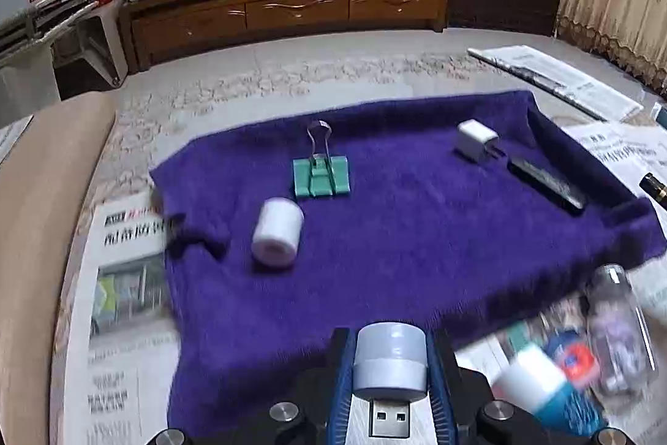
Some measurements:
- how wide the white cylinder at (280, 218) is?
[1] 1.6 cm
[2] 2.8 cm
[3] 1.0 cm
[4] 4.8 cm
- 2
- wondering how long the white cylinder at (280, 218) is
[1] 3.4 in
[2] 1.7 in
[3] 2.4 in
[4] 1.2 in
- 2
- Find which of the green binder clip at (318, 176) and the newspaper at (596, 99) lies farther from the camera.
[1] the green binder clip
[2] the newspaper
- 2
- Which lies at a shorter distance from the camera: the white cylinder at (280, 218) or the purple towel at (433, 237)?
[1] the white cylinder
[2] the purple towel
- 1
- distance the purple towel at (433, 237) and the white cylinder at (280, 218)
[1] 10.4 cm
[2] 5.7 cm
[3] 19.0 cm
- 1
